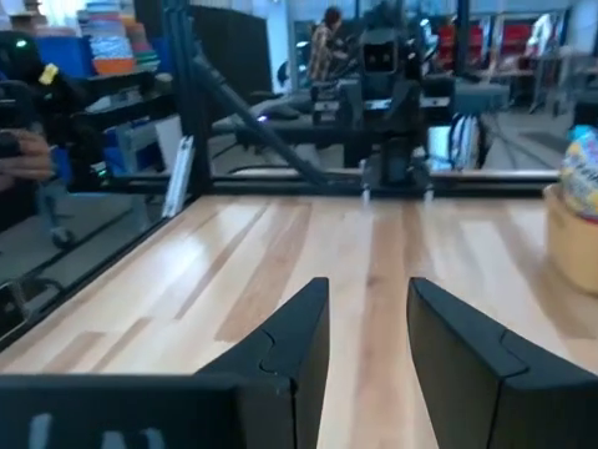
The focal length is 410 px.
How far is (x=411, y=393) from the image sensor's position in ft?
0.987

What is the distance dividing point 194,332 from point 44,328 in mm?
154

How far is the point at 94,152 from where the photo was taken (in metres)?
0.812

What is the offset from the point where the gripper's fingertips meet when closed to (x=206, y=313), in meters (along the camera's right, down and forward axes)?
(-0.113, 0.072, 0.314)

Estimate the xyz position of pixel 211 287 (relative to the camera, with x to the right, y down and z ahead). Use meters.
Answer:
(-0.099, 0.072, 0.469)

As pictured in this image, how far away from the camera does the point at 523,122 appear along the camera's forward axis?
13.773 ft

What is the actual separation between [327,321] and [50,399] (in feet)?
0.191

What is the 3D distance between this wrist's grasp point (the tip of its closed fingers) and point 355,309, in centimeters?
31.1

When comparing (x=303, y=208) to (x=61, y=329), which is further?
(x=303, y=208)

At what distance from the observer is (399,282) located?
452 millimetres

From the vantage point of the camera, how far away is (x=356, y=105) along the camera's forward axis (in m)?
0.520

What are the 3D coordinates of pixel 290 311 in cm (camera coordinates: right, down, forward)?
(-0.1, 1.8, 8.3)

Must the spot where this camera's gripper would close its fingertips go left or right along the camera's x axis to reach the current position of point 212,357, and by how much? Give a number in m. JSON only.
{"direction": "left", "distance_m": 0.094}

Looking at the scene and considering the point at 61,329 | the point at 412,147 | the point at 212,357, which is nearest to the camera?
the point at 212,357

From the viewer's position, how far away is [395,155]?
0.692m

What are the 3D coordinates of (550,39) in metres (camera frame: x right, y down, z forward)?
(2.489, -1.837, 3.801)

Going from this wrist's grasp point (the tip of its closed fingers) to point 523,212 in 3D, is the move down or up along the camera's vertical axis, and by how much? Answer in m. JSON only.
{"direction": "up", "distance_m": 0.038}

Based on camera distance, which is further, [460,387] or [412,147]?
[412,147]

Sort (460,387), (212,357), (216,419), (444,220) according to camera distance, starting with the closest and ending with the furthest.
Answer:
(216,419)
(460,387)
(212,357)
(444,220)

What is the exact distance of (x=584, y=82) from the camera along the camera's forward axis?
3.739 metres

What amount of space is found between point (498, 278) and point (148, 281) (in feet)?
1.340

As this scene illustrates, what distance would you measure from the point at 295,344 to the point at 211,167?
0.752 m

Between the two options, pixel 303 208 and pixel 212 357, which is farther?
pixel 303 208

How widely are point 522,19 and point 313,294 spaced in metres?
4.790

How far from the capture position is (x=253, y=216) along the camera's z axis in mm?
674

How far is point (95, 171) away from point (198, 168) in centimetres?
22.1

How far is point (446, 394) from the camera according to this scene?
75mm
